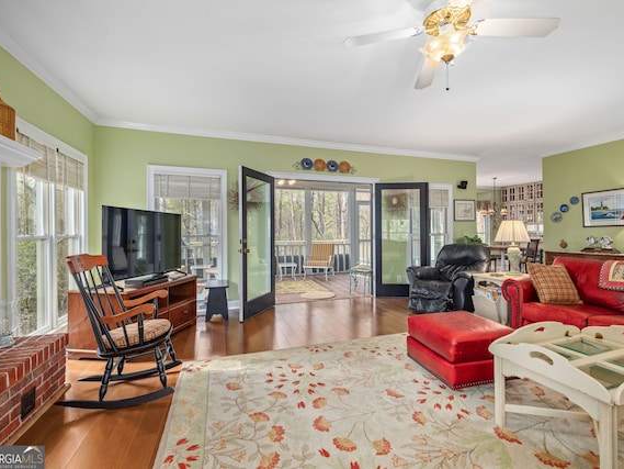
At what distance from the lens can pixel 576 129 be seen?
14.7 ft

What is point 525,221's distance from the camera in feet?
31.8

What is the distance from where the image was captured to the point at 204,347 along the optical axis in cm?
323

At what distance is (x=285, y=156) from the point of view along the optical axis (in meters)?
5.02

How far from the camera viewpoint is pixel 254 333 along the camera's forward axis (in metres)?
3.63

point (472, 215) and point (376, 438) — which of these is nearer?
point (376, 438)

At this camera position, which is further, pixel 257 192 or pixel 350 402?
pixel 257 192

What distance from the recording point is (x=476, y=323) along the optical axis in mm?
2431

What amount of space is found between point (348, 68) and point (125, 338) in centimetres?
279

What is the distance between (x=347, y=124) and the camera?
432 centimetres

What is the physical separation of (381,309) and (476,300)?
1.34m

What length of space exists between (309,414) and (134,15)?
286 centimetres

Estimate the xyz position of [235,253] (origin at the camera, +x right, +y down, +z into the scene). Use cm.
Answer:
(-111, 27, 470)

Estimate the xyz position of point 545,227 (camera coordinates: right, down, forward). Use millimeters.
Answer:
(4595, -130, 6048)

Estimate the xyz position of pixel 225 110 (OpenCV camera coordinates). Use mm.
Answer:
(-1022, -1476, 3841)

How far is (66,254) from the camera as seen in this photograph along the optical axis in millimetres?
3528

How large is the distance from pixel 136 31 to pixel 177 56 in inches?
14.4

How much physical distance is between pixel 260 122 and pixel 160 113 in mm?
1193

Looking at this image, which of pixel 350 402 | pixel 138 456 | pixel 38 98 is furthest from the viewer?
pixel 38 98

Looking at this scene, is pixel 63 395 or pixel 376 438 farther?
pixel 63 395

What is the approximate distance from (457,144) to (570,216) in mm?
2516

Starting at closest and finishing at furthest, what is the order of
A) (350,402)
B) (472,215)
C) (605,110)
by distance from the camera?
(350,402), (605,110), (472,215)

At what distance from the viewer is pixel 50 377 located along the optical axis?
2.18 metres
